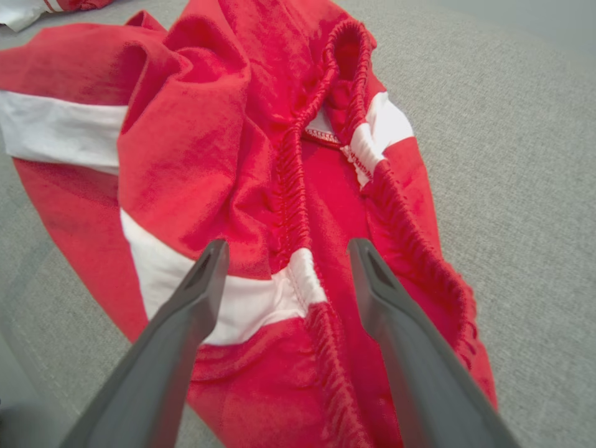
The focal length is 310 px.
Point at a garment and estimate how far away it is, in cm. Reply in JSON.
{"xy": [202, 143], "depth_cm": 11.5}
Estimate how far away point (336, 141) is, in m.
0.164
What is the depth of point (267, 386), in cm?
10.5
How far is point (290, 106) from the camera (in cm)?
14.8
